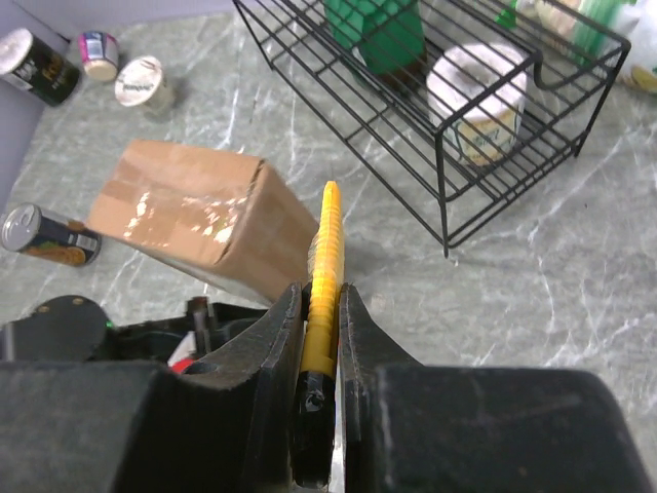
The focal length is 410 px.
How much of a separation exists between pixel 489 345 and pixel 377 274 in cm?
15.2

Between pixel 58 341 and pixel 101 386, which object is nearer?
pixel 101 386

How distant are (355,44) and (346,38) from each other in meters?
0.022

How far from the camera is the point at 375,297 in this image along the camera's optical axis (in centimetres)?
49.9

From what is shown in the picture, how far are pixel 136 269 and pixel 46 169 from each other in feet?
1.090

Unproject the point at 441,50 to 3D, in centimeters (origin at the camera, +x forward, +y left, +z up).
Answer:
(56.1, -14.8, 27.0)

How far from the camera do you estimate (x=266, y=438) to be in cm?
6.7

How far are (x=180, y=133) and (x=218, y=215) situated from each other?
0.424 metres

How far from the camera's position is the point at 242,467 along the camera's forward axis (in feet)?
0.205

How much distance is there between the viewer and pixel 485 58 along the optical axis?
42.3cm

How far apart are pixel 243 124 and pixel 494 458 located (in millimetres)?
669

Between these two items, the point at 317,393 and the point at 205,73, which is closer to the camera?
the point at 317,393

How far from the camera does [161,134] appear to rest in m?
0.697

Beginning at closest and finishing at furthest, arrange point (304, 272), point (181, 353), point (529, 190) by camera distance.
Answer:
point (181, 353), point (304, 272), point (529, 190)

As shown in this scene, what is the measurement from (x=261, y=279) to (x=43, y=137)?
28.17 inches

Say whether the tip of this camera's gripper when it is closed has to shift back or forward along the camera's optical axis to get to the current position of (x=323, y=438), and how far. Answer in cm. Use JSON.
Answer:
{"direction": "back", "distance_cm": 4.9}

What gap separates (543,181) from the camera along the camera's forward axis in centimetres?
47.8

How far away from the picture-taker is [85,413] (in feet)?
0.104

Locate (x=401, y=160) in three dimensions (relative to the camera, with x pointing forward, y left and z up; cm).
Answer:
(53.9, -8.8, 11.1)

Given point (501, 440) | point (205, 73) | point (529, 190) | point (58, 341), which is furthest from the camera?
point (205, 73)

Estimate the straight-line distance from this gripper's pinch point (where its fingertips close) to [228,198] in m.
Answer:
0.211

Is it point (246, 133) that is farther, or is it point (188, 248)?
point (246, 133)

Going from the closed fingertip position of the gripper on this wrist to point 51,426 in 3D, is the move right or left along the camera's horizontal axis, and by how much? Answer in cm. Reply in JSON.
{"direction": "left", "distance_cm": 1.7}

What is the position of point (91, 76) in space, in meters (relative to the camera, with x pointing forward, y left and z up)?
(0.758, 0.464, 0.318)

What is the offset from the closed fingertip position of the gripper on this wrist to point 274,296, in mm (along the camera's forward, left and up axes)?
(254, 56, -33)

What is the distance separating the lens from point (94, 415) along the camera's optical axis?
32 mm

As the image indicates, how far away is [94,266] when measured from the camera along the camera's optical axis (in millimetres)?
656
